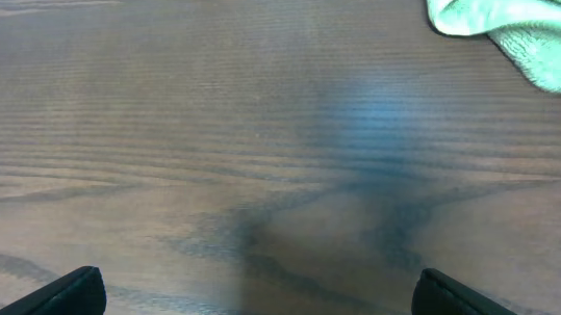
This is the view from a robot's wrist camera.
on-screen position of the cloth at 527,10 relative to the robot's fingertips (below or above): above
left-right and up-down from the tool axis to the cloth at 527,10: right: 0.189 m, up: 0.067 m
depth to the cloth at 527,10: 0.232 m
